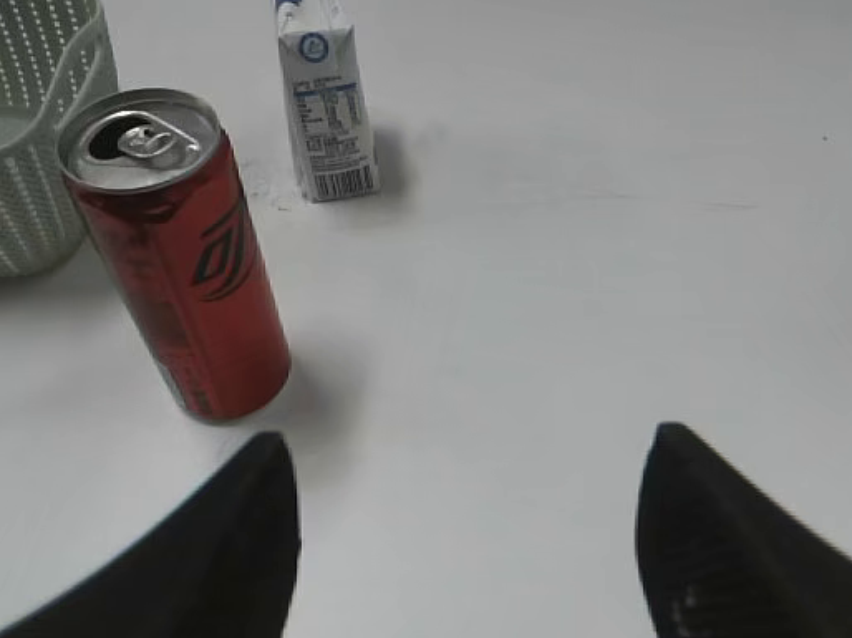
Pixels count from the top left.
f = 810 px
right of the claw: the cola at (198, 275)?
no
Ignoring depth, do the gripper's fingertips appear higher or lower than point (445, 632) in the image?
higher
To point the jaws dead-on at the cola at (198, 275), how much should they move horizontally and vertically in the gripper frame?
left by 0.095 m; down by 0.031 m
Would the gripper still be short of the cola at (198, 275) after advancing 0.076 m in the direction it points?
yes
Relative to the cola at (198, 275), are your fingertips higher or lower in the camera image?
lower
